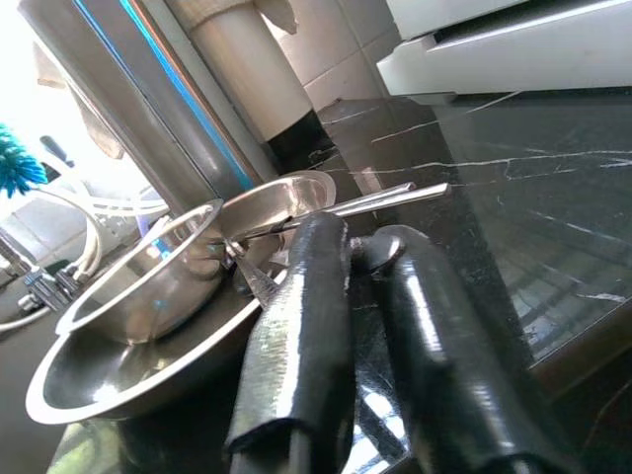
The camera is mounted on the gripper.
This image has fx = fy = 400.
### What is the distance between point (x=150, y=47) and point (x=492, y=221), measured point to point in centimetres? Round it. Answer in JSON.
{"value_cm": 30}

### Tell me whether point (x=417, y=282) is closer to the camera than point (x=189, y=229). Answer in JSON.
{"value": true}

### What depth would a depth sensor at the camera report for point (x=329, y=88) in centimetres? Round it. Answer in JSON.
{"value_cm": 65}

### Is point (x=492, y=221) farther from the camera than point (x=150, y=47), or is it the other way around? Answer in JSON.
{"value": "point (x=150, y=47)"}

### Please report the distance between the lens and point (x=478, y=38). I need it in centimetres. Round it. Answer in JSON.
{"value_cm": 35}

### how far is point (x=189, y=229) from point (x=478, y=38) in real life
I need it in centimetres. Round it. Answer in JSON.
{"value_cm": 30}

### Estimate the distance between the camera and point (x=43, y=238). I need it in centimetres. Round it. Answer in JSON.
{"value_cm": 57}

### Based on this photo, what's the distance between point (x=329, y=88) and point (x=417, y=282) in centimetres? Round it. Answer in JSON.
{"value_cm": 63}

